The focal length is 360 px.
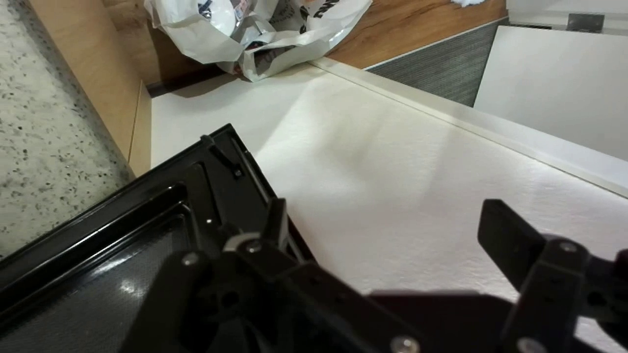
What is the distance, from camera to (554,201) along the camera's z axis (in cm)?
31.7

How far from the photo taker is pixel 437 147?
435 mm

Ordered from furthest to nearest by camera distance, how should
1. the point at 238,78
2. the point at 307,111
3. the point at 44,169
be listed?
the point at 238,78 → the point at 307,111 → the point at 44,169

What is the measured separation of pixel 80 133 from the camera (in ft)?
0.909

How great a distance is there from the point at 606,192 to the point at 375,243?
202 mm

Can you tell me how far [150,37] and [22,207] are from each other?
2.808ft

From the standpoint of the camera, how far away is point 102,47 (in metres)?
0.638

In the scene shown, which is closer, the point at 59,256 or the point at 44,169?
the point at 59,256

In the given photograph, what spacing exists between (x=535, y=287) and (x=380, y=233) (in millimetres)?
253

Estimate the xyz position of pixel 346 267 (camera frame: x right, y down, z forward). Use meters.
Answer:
(0.027, 0.080, 0.319)

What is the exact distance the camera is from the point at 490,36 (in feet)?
4.832

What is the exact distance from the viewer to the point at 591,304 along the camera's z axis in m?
0.114

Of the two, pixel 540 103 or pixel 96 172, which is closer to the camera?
pixel 96 172

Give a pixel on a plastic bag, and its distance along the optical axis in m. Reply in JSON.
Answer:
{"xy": [265, 39], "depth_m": 0.792}

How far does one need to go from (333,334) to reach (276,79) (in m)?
0.824

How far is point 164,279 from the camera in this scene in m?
0.099

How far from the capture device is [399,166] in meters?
0.424

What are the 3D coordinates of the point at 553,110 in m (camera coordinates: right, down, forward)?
(0.848, -0.239, 1.287)
